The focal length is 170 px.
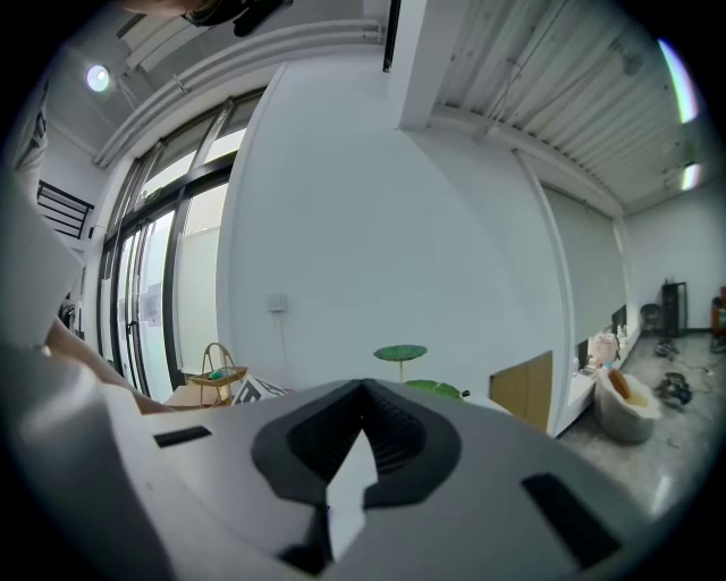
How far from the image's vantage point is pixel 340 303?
792 millimetres

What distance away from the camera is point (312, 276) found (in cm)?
80.1

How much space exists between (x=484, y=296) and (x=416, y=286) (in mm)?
409

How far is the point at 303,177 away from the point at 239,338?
96.1 cm

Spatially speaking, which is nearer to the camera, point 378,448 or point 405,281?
point 378,448

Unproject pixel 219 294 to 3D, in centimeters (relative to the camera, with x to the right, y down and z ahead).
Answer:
(-77.7, 1.1, 75.5)

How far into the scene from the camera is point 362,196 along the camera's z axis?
2.799 ft

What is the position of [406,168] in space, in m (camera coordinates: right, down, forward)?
(0.257, -0.754, 0.890)

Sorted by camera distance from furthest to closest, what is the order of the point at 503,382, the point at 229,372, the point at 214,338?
1. the point at 214,338
2. the point at 503,382
3. the point at 229,372

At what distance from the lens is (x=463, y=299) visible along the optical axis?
81.8 centimetres

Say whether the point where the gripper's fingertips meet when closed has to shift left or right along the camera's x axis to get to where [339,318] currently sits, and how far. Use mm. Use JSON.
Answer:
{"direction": "left", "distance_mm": 108}

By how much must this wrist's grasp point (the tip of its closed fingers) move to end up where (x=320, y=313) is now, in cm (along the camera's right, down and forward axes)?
(-19.9, 4.7, 67.8)

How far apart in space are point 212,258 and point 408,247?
1482 mm

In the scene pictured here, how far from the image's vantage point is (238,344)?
754 mm

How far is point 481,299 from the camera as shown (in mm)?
823

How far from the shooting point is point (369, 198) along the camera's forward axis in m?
0.854

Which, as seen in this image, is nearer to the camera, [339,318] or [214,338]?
[339,318]

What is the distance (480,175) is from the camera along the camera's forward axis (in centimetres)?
92.5

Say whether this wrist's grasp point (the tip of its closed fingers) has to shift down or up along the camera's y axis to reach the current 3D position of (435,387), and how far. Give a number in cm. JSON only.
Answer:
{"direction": "down", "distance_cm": 21.4}

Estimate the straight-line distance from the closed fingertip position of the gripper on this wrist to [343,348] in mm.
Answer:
702

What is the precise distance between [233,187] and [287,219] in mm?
504

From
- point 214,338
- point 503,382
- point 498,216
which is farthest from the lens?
point 214,338

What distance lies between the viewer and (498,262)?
2.795ft

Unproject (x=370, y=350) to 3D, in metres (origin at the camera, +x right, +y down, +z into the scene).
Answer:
(0.028, 0.270, 0.774)

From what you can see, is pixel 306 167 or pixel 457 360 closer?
pixel 457 360

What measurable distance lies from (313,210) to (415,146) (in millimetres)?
824

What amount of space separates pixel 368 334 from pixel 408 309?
0.228 metres
